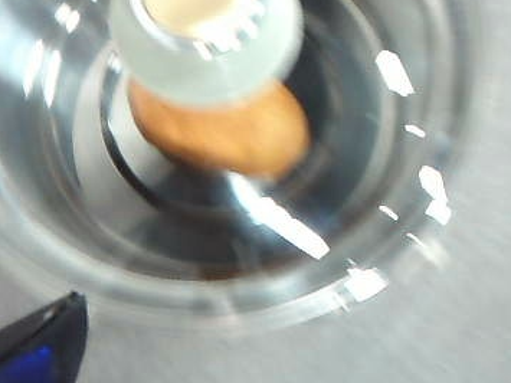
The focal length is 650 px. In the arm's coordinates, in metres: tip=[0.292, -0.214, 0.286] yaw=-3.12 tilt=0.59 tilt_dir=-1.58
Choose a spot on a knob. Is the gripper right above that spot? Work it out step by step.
Knob: at (206, 10)
Going straight down, the gripper lands at: (300, 321)
Error right in the image ≈ -0.033 m
Error up in the image ≈ 0.104 m
Image right, in the arm's axes = (cos(yaw), sin(yaw)) = (cos(-3.12), sin(-3.12)) = (-1.000, -0.022)
Image up, in the arm's axes = (-sin(yaw), cos(yaw)) = (0.022, -1.000)
Move = error right * image right + error up * image up = -0.033 * (-1.000, -0.022) + 0.104 * (0.022, -1.000) = (0.035, -0.103) m
Goal = tip + move = (0.292, -0.214) + (0.035, -0.103) = (0.327, -0.317) m
Length of the move = sqrt(0.035^2 + (-0.103)^2) = 0.109 m
Lined up (within 0.02 m)? 0.109 >= 0.02, so no
